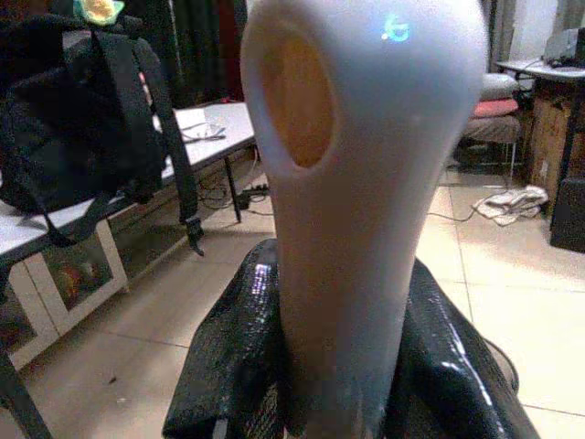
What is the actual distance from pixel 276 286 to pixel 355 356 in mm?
18

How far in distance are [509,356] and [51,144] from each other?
1078 mm

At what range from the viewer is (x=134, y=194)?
53.2 centimetres

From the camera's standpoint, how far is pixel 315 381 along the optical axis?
61mm

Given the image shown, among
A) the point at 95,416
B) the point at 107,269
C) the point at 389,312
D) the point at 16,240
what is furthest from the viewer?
the point at 107,269

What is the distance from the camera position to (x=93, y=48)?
453mm

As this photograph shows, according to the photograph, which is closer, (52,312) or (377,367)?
(377,367)

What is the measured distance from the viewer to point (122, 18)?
0.486 metres

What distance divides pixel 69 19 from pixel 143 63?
0.301 ft

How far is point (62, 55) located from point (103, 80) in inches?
2.05

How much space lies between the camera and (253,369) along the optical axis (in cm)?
5.6

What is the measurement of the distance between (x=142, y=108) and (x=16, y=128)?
151 millimetres

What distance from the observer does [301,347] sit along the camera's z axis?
0.060 metres

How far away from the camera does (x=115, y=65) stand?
1.497 feet

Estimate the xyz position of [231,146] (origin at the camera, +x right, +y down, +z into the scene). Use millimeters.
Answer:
(-141, -159, 830)

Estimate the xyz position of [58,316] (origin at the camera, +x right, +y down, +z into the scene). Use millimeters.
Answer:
(-688, 285, 1080)

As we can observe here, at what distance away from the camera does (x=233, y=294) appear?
0.068m

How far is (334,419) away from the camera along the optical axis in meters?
0.063

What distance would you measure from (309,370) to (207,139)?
2.927 ft

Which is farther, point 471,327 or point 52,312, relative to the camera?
point 52,312

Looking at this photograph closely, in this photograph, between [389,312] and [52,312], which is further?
[52,312]

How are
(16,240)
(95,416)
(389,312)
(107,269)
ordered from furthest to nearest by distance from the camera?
(107,269) > (95,416) > (16,240) > (389,312)

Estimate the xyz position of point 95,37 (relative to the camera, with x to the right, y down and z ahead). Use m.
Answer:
(-0.239, -0.217, 0.445)
